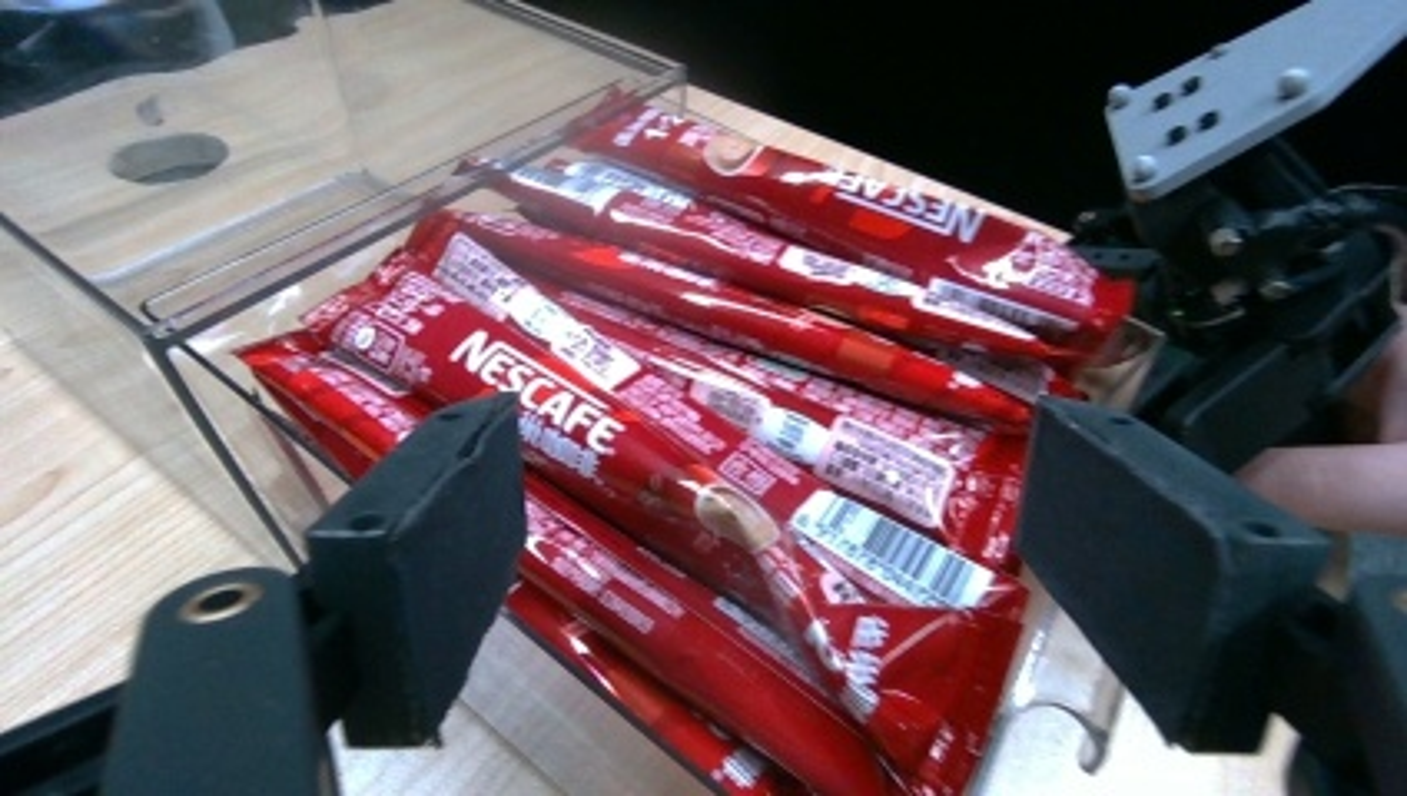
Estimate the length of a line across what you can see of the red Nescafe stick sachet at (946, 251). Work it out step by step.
Actual size ≈ 13.3 cm
Opposite edges: (632, 111), (1117, 327)
Apparent size = sqrt((1117 - 632)^2 + (327 - 111)^2) = 531 px
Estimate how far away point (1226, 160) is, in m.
0.17
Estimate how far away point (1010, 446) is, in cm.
13.8
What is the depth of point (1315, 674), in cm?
6.2
